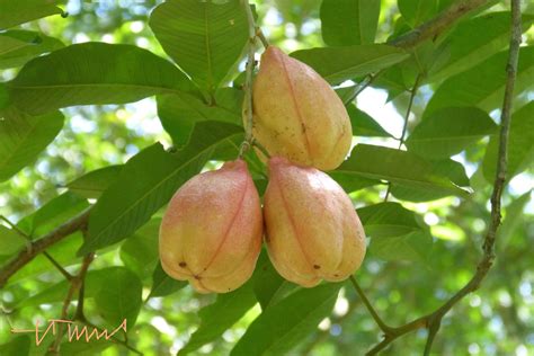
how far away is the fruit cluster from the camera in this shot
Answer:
The camera is 29.2 inches from the fruit cluster.
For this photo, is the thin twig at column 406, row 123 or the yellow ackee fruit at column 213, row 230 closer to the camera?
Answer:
The yellow ackee fruit is in front.
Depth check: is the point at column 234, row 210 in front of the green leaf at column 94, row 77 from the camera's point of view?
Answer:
yes
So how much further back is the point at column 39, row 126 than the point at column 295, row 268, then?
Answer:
Estimated 9.2 inches.
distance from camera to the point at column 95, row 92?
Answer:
Looks like 34.4 inches.
